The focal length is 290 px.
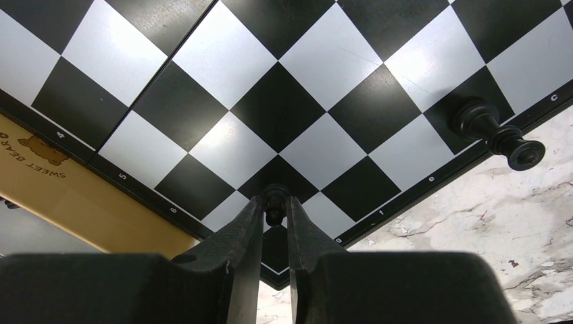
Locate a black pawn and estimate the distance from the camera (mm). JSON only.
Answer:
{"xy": [275, 194], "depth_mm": 149}

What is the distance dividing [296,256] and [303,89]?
7.8 centimetres

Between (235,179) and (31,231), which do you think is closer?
(235,179)

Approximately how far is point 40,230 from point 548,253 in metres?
0.35

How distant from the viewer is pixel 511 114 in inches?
5.35

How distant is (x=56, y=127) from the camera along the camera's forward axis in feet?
0.45

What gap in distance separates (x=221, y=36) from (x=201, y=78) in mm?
20

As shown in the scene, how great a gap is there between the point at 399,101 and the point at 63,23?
5.63 inches

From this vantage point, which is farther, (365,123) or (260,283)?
(260,283)

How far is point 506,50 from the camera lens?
12.1cm

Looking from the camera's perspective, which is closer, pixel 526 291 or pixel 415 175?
pixel 415 175

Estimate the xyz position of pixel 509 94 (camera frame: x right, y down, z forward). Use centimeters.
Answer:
(10.0, -3.2, 13.1)

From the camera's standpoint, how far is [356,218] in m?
0.17

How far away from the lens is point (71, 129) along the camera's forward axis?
138mm

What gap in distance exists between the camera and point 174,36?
0.12 meters

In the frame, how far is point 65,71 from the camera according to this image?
124mm

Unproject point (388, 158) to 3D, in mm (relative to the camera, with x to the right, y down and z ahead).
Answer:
(50, -4, 147)

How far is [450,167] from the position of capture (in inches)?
5.93
